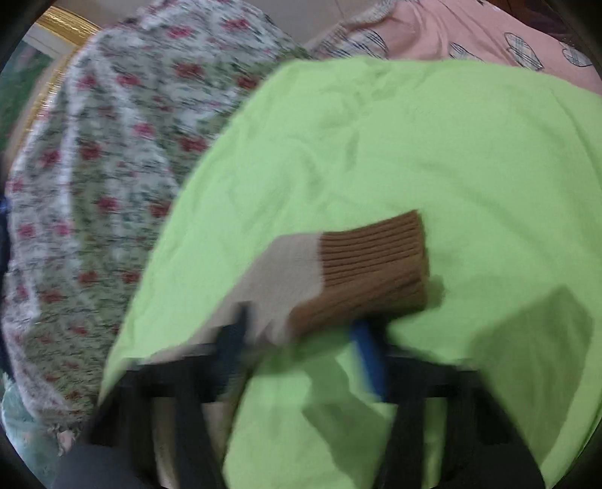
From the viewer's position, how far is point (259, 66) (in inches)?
11.61

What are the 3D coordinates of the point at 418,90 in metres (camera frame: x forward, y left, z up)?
(0.139, -0.099, 0.129)

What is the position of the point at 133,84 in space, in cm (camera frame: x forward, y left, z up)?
(22.6, 26.1, 25.7)

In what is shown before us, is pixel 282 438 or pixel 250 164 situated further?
pixel 250 164

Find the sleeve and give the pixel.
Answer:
[339,275]

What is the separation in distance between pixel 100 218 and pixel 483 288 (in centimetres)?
46.7

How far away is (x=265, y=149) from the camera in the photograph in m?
0.224

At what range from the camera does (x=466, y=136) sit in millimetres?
106

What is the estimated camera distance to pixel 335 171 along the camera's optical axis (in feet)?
0.532

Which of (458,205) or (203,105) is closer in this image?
(458,205)

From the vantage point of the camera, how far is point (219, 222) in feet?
0.763

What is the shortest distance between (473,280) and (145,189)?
1.338ft

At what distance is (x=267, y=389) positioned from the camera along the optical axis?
13.6cm

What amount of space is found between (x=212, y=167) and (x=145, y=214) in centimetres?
14.9

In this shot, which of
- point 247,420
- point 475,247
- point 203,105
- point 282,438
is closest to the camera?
point 475,247

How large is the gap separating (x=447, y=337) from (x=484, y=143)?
0.115m

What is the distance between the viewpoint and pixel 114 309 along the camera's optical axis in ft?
1.097

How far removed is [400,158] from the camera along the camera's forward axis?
0.434 feet
